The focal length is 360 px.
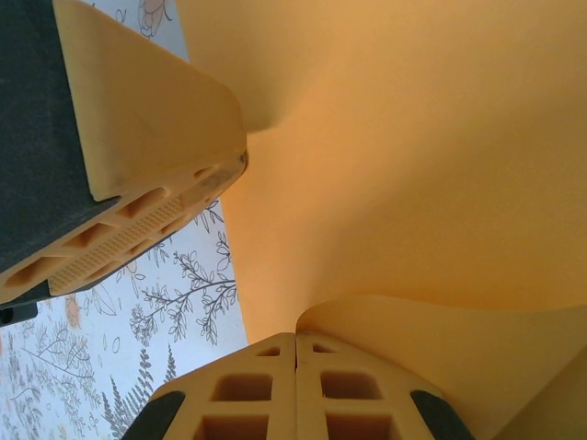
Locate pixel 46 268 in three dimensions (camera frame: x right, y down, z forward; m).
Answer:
(-0.048, 0.009, 0.069)

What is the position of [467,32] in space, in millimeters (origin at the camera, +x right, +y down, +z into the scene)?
(31, -33, 63)

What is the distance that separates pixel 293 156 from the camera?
0.091 meters

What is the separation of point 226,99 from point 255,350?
57mm

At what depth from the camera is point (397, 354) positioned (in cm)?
7.6

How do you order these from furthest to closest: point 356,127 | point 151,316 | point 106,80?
point 151,316 > point 356,127 > point 106,80

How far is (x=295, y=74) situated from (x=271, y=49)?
1.1cm

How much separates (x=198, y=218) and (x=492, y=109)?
0.090m

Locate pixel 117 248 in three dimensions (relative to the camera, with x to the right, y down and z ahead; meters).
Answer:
(-0.043, 0.007, 0.088)

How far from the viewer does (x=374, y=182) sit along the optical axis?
3.07 inches

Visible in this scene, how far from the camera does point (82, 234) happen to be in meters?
0.069

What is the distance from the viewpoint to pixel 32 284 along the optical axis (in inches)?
2.82

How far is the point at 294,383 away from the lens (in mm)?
67

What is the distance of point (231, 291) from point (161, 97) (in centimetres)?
6.5

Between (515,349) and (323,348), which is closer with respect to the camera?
(515,349)

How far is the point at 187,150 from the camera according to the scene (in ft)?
0.226

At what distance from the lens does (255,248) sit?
0.342 ft

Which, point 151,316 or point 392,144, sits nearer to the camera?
point 392,144

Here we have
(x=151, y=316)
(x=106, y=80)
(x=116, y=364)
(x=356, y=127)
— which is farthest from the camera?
(x=116, y=364)

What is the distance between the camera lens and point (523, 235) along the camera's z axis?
0.201 feet

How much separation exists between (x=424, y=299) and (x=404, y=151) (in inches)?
1.20

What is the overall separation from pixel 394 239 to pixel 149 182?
0.162ft
